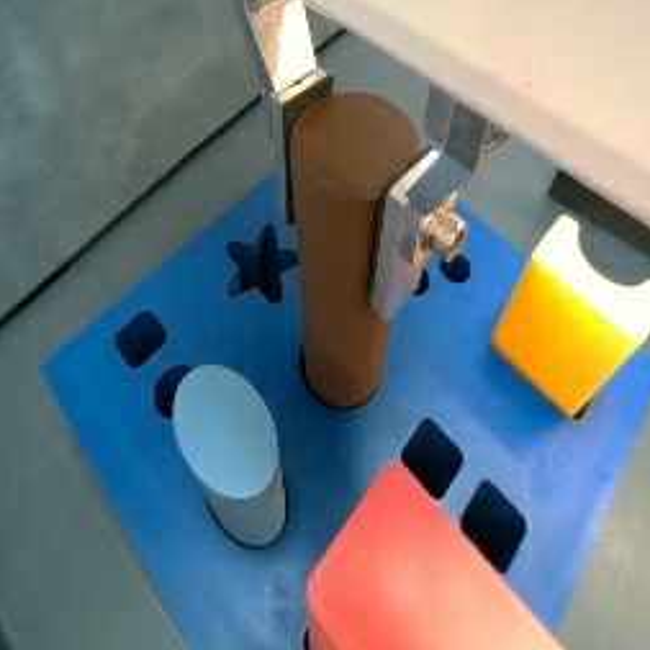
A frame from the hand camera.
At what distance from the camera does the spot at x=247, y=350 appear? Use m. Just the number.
0.207
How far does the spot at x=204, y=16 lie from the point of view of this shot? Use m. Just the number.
0.342
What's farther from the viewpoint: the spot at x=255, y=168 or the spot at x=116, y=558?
spot at x=255, y=168
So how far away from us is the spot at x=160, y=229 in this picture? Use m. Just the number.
0.309
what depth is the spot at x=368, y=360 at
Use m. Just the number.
0.167
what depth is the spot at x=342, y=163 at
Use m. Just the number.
0.117
